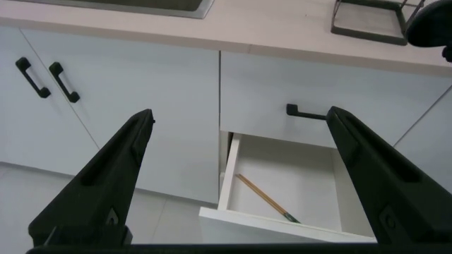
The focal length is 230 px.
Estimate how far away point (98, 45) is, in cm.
39.7
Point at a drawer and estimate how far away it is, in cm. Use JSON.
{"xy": [388, 97], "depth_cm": 37.3}
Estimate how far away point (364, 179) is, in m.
0.097
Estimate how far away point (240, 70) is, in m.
0.385
